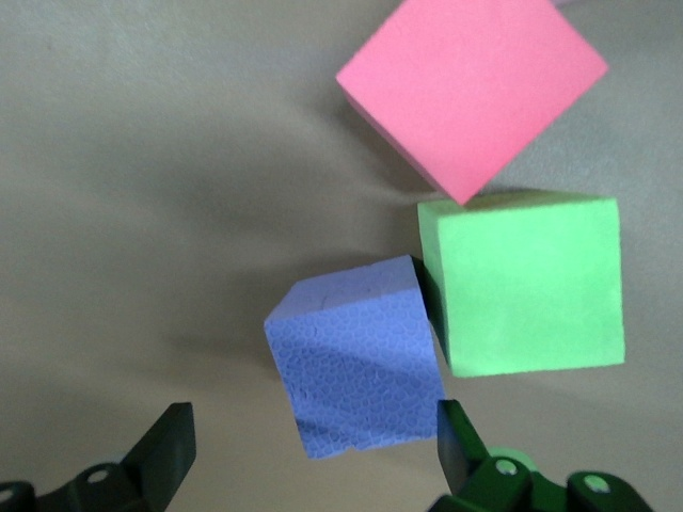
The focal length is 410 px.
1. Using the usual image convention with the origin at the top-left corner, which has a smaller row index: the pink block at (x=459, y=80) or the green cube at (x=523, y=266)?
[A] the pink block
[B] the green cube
[A] the pink block
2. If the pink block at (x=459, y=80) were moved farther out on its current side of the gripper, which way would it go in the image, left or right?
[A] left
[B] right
[B] right
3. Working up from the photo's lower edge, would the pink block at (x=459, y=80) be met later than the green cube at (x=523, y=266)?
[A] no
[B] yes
[B] yes
